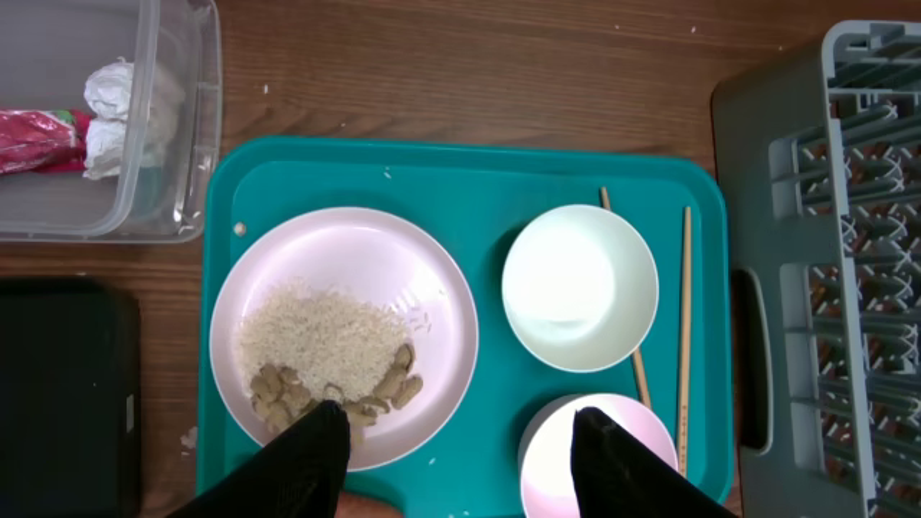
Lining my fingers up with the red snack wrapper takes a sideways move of 27.2 cm left.
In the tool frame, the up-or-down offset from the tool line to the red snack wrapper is 1.2 cm up.
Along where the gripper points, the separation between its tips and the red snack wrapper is 23.5 cm.
